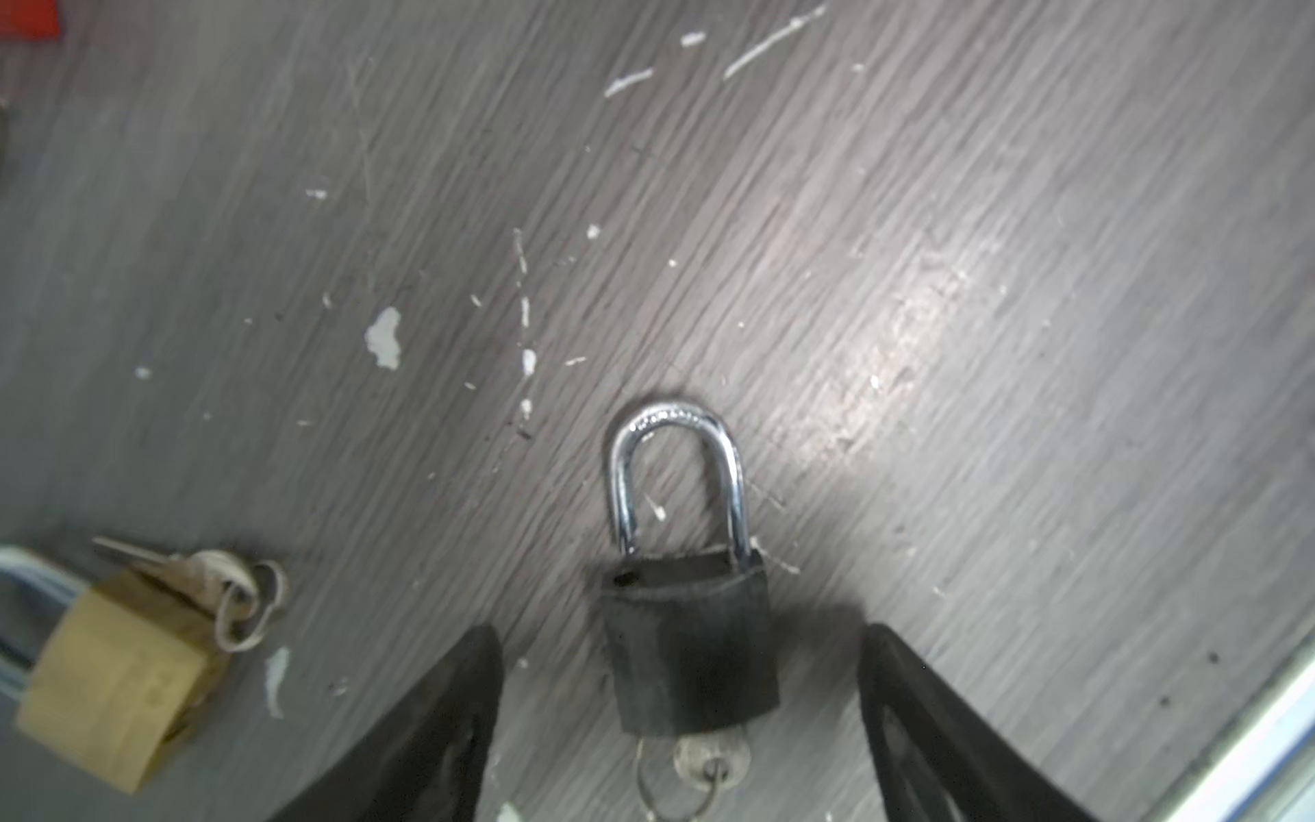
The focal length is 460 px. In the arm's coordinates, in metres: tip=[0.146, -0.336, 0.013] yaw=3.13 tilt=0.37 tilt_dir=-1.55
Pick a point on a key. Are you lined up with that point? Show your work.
Key: pixel (711, 757)
Going straight down, the gripper lands at: (671, 658)
Error right in the picture ≈ 0.008 m
Error up in the picture ≈ -0.025 m
Picture right, in the arm's axes = (cos(yaw), sin(yaw)) = (cos(3.13), sin(3.13)) = (-1.000, 0.012)
Picture up, in the arm's axes = (-sin(yaw), cos(yaw)) = (-0.012, -1.000)
Move = error right × picture right + error up × picture up = 0.008 × (-1.000, 0.012) + (-0.025) × (-0.012, -1.000) = (-0.008, 0.025) m
Goal = tip + move = (0.146, -0.336) + (-0.008, 0.025) = (0.138, -0.311) m
Length of the move = √((-0.008)² + 0.025²) = 0.026 m
Lined up (within 0.02 m)? 0.026 ≥ 0.02, so no
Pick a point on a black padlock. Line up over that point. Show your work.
Black padlock: pixel (687, 658)
Going straight down, the gripper lands at: (671, 658)
Error right in the picture ≈ 0.003 m
Error up in the picture ≈ 0.006 m
Picture right, in the arm's axes = (cos(yaw), sin(yaw)) = (cos(3.13), sin(3.13)) = (-1.000, 0.012)
Picture up, in the arm's axes = (-sin(yaw), cos(yaw)) = (-0.012, -1.000)
Move = error right × picture right + error up × picture up = 0.003 × (-1.000, 0.012) + 0.006 × (-0.012, -1.000) = (-0.003, -0.006) m
Goal = tip + move = (0.146, -0.336) + (-0.003, -0.006) = (0.143, -0.342) m
Length of the move = √((-0.003)² + (-0.006)²) = 0.007 m
Lined up before moving (within 0.02 m)? 0.007 < 0.02, so yes
